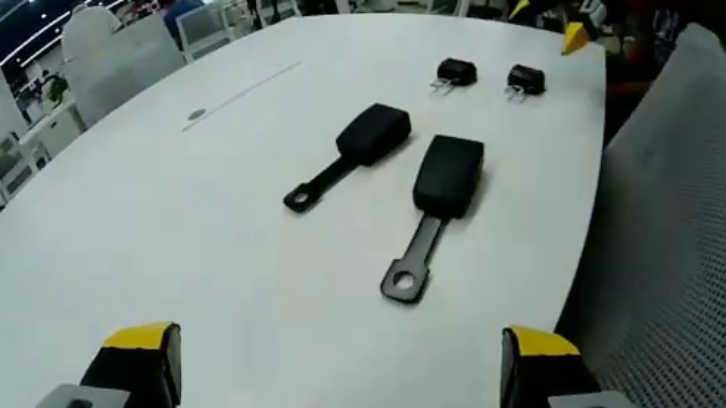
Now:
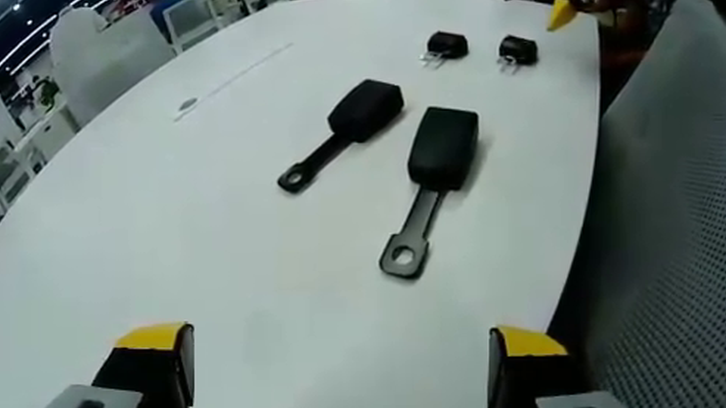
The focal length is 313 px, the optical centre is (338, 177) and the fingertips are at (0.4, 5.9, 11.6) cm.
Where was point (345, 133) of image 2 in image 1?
[352, 156]
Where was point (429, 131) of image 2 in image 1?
[435, 159]
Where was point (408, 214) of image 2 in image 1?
[411, 240]
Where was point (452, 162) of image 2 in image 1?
[457, 191]
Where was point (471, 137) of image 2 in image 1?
[477, 167]
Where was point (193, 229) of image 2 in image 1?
[195, 240]
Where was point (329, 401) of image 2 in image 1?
out of view
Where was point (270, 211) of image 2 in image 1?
[273, 229]
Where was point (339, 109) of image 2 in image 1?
[348, 132]
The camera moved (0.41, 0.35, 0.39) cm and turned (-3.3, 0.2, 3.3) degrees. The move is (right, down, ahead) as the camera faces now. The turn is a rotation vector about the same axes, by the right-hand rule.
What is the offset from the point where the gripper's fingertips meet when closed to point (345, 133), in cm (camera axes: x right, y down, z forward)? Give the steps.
In image 1: (352, 156)
Lens distortion: small
With the camera's turn undone = (352, 156) rotated by (3.3, -0.2, -3.3) degrees = (349, 137)
Shift in x = 349 - 345 = 4 px, too small to triangulate
Estimated depth ≈ 29.9 cm
Right of the camera = (x - centre x) * depth / focal length = (345 - 338) * 29.9 / 313 = 0.7 cm
Down from the camera = (y - centre y) * depth / focal length = (133 - 177) * 29.9 / 313 = -4.2 cm
From the fingertips = (right, down, depth) - fingertips = (0.7, -4.2, 29.9) - (0.4, 5.9, 11.6) = (0.3, -10.1, 18.3) cm
Between the fingers? no
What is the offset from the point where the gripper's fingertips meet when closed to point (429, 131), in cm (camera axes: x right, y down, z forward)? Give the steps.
In image 1: (435, 159)
Lens distortion: small
With the camera's turn undone = (435, 159) rotated by (3.3, -0.2, -3.3) degrees = (433, 135)
Shift in x = 433 - 429 = 4 px, too small to triangulate
Estimated depth ≈ 24.8 cm
Right of the camera ≈ 7.4 cm
Down from the camera ≈ -3.8 cm
From the fingertips = (right, down, depth) - fingertips = (7.4, -3.8, 24.8) - (0.4, 5.9, 11.6) = (7.0, -9.7, 13.2) cm
Between the fingers? no
